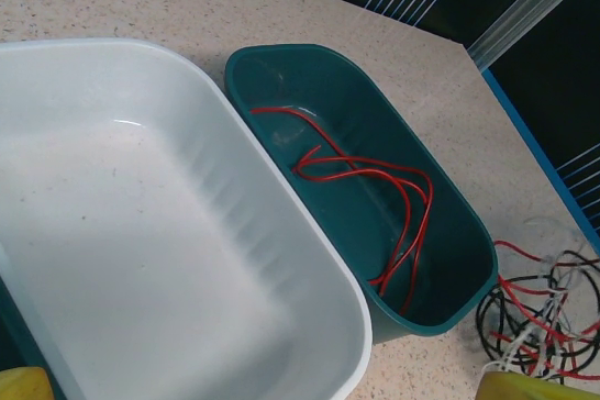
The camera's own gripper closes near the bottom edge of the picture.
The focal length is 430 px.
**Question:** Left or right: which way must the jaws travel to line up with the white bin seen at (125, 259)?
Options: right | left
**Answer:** left

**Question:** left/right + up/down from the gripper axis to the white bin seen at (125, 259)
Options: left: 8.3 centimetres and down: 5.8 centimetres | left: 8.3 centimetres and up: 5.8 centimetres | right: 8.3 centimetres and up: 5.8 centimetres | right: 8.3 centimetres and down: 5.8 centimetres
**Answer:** left: 8.3 centimetres and down: 5.8 centimetres

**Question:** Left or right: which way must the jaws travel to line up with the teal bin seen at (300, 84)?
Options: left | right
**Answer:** right

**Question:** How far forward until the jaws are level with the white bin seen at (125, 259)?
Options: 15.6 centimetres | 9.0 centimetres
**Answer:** 15.6 centimetres

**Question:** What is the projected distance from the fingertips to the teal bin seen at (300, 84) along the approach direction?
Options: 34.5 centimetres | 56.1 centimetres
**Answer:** 34.5 centimetres

